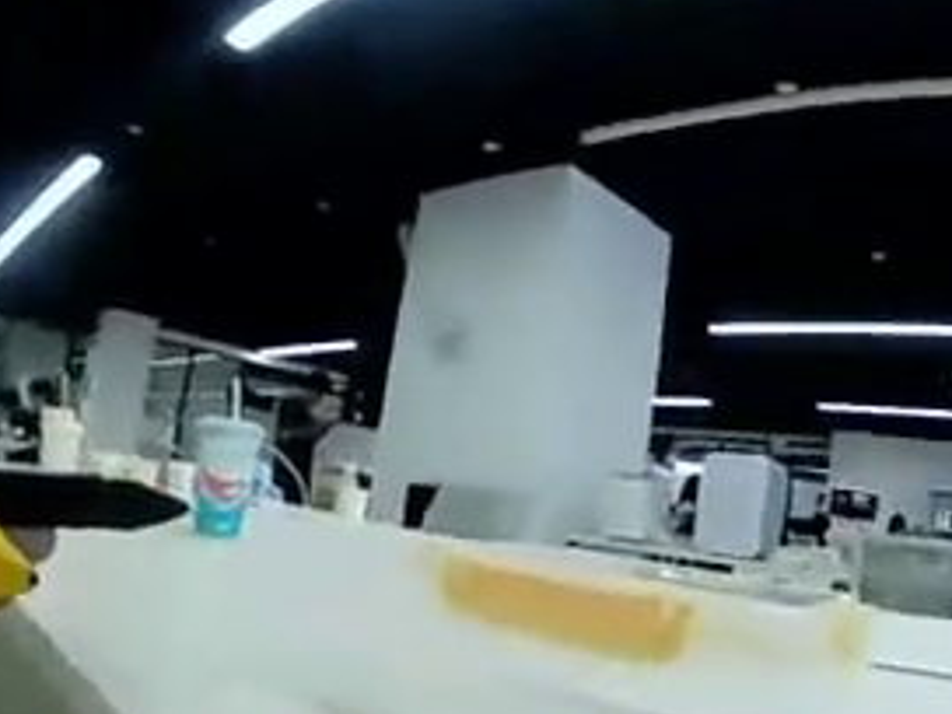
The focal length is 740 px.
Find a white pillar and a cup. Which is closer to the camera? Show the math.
White pillar: at (523, 376), depth ~ 341.0 cm
Cup: at (225, 446), depth ~ 93.7 cm
Compare the depths: 93.7 < 341.0
Closer: cup
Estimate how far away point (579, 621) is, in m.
0.271
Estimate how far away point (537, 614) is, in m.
0.283
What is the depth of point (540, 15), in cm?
264.9
